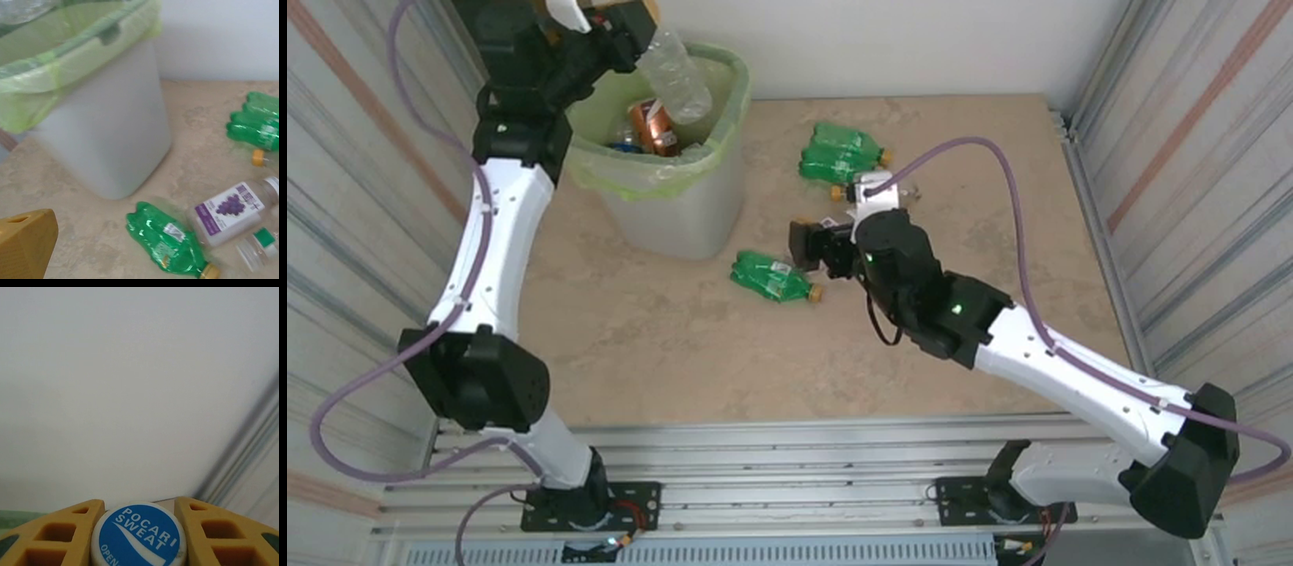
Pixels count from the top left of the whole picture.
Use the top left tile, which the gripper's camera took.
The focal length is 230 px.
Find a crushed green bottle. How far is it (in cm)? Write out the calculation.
Position in the image: (167, 242)
Opposite edges: (155, 263), (188, 230)
Size in the image = sqrt((188 - 155)^2 + (263 - 230)^2) = 47 px
Real size: about 6.6 cm
Distance = focal length * real size / size in the image = 230 * 6.6 / 47 = 32.3 cm
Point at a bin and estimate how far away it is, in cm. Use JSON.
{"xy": [105, 140], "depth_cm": 32.6}
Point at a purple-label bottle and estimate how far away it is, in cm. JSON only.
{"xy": [234, 210], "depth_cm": 34.3}
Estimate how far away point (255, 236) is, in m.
0.311
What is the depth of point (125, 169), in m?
0.390
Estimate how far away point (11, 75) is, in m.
0.204
